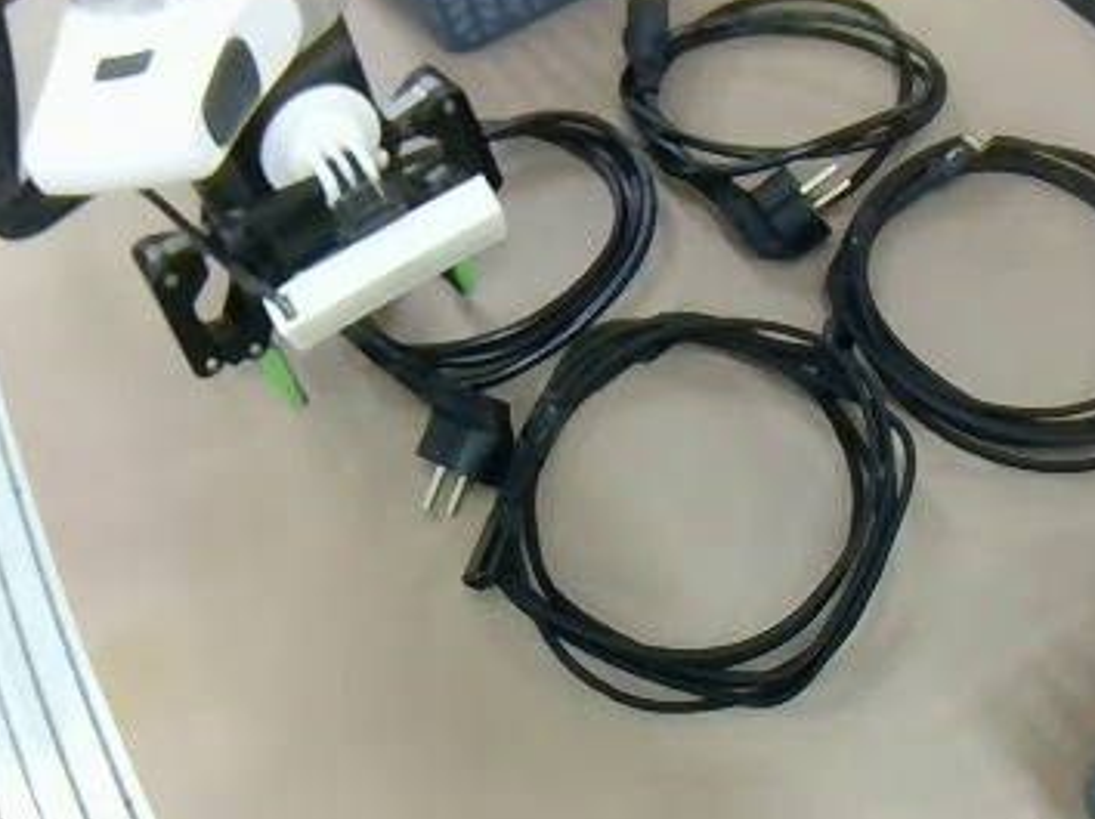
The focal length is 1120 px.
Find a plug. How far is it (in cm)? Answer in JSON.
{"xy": [468, 437], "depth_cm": 43.3}
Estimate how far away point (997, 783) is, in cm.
39.3
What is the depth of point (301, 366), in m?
0.500
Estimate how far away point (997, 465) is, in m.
0.442
